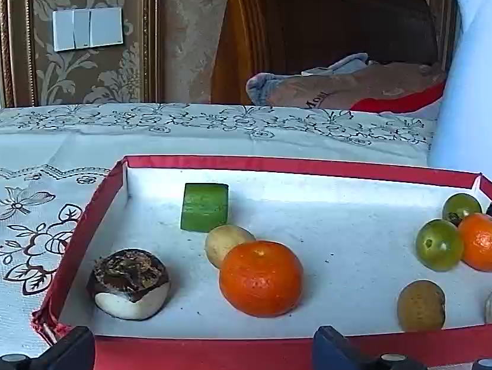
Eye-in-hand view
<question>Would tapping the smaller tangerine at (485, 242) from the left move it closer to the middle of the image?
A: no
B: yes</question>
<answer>A</answer>
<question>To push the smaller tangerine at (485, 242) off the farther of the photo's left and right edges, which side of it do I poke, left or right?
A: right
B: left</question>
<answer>A</answer>
